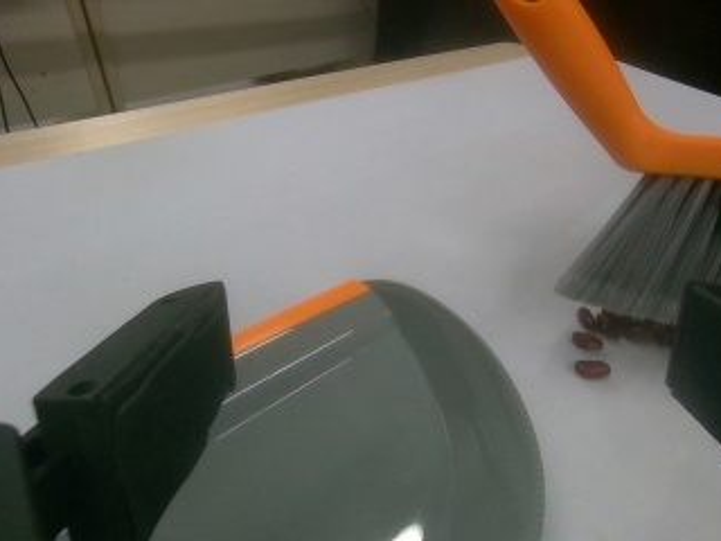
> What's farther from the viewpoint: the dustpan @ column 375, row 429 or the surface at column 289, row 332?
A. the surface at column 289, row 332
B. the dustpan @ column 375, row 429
A
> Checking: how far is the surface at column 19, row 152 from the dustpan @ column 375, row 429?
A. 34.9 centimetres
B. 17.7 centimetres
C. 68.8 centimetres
A
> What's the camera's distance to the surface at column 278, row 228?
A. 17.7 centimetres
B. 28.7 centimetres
B
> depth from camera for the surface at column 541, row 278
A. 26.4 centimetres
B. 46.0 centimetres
A
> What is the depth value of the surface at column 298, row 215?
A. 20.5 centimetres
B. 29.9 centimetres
B
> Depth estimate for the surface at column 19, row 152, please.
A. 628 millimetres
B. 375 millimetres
B
